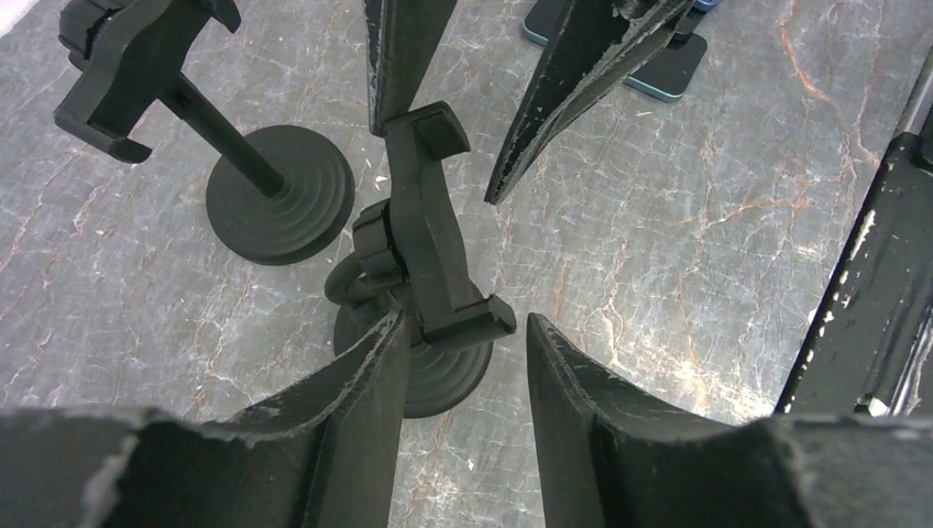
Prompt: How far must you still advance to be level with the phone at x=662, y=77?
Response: approximately 11.0 in

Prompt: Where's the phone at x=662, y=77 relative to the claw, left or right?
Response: right

